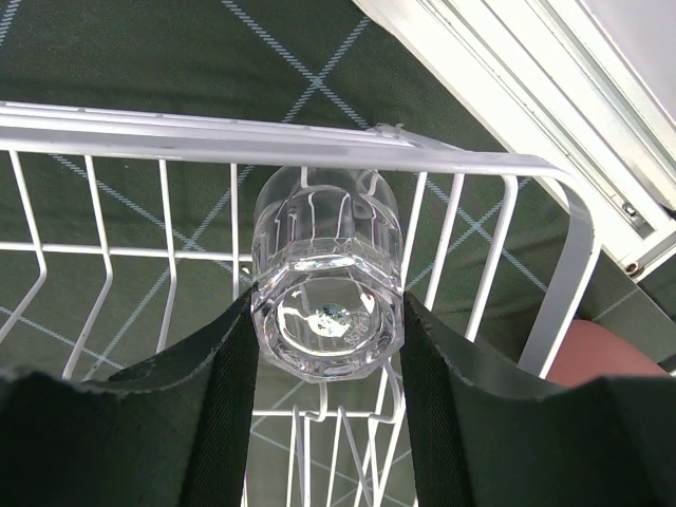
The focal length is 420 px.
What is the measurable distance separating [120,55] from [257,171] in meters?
0.07

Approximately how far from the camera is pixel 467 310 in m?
0.24

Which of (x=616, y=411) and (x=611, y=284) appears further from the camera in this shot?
(x=611, y=284)

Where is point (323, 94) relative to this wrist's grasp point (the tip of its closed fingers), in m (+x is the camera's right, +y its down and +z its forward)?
(-0.004, -0.089, 0.035)

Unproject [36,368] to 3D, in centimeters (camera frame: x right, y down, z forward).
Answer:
(-18.7, 7.1, 25.2)

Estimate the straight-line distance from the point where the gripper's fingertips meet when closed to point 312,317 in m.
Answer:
0.02

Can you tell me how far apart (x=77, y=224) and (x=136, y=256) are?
0.105 ft

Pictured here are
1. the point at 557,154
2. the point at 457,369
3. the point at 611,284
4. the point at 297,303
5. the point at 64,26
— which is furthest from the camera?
the point at 611,284

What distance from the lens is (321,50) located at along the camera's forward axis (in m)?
0.18

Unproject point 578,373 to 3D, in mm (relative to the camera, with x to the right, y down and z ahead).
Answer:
(126, 64, 217)

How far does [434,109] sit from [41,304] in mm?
236

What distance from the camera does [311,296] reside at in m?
0.12

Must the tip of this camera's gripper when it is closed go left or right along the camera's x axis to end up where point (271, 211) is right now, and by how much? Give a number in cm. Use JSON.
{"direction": "left", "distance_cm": 2.1}

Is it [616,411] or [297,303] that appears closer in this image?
[616,411]

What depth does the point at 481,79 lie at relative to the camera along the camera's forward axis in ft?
0.63

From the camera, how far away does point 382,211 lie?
0.483 ft

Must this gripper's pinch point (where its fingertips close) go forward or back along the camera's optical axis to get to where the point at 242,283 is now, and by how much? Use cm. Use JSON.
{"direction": "forward", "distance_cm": 7.9}

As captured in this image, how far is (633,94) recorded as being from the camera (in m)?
0.23

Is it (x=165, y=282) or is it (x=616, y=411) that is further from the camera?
(x=165, y=282)

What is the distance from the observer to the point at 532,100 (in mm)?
205

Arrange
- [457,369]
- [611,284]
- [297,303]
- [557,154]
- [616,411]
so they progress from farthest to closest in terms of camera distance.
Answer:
[611,284] → [557,154] → [297,303] → [457,369] → [616,411]

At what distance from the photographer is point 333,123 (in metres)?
0.19

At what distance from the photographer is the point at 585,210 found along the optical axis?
0.301 feet

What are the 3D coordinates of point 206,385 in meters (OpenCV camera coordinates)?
(-0.023, 0.023, 0.071)

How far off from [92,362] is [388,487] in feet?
0.76

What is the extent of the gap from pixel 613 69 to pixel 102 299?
1.009 ft

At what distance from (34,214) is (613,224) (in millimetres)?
319
